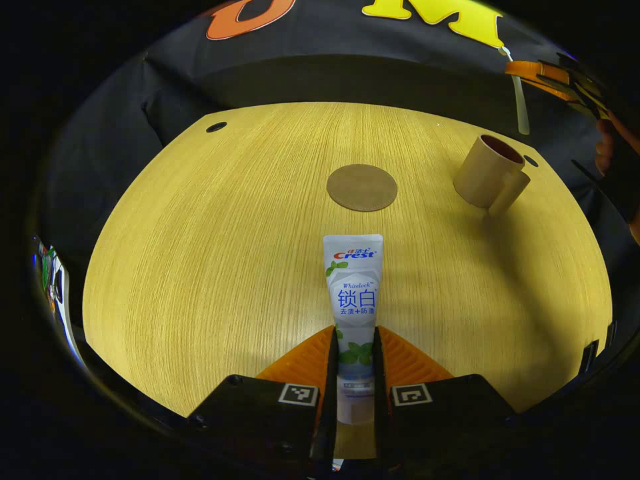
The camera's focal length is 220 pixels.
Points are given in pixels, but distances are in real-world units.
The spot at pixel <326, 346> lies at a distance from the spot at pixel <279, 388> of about 2.0 in.
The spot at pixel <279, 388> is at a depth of 2.5 in.
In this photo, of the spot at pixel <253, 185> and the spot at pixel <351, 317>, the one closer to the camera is the spot at pixel <351, 317>.
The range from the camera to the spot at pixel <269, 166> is 11.6 in.
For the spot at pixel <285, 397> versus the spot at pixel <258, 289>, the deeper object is the spot at pixel <258, 289>.
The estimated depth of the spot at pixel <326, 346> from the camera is 4.3 in.
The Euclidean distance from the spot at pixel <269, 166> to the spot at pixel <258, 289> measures 8.0 in.
